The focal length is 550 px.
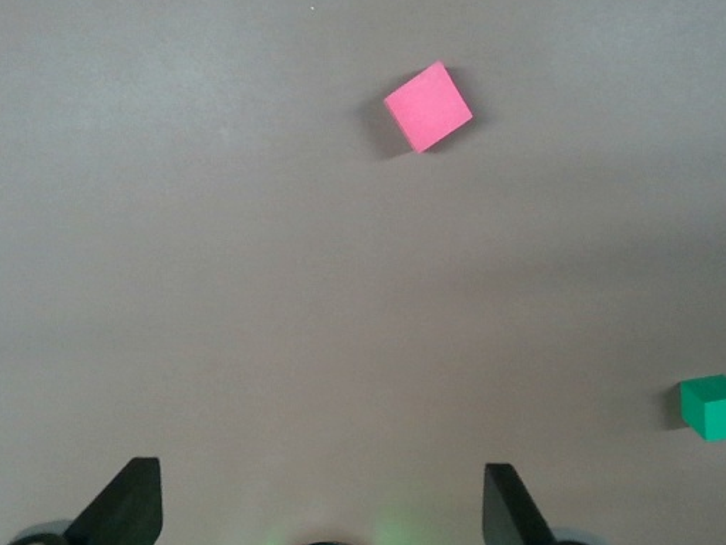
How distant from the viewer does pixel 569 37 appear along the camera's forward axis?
54.0cm

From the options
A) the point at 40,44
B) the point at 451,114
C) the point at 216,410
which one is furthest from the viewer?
the point at 216,410

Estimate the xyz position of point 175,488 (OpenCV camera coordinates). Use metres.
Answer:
(-0.240, 0.277, 0.690)

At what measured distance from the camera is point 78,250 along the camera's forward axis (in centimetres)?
61.0

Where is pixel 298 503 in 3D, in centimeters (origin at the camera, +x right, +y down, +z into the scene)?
(-8.2, 29.4, 69.1)

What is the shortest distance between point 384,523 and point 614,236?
1.463 feet

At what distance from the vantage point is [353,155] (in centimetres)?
57.5

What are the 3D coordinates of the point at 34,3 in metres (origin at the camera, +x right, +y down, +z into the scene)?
(-0.326, -0.267, 0.544)

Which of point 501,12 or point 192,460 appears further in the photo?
point 192,460

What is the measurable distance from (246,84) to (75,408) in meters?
0.439

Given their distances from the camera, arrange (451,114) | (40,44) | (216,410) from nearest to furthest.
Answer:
(451,114), (40,44), (216,410)

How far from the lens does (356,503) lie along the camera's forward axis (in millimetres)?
689

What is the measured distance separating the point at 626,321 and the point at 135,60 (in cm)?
59.3

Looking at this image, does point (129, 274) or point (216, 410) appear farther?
point (216, 410)

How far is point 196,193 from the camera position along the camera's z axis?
0.590 meters

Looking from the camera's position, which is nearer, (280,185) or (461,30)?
(461,30)

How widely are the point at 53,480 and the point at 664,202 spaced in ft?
2.631

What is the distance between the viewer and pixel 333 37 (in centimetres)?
54.5

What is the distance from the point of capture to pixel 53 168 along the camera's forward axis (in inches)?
23.08

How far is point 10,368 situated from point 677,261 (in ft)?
2.553

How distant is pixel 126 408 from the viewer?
0.661 metres

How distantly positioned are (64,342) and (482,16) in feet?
1.912

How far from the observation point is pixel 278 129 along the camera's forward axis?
0.570 meters
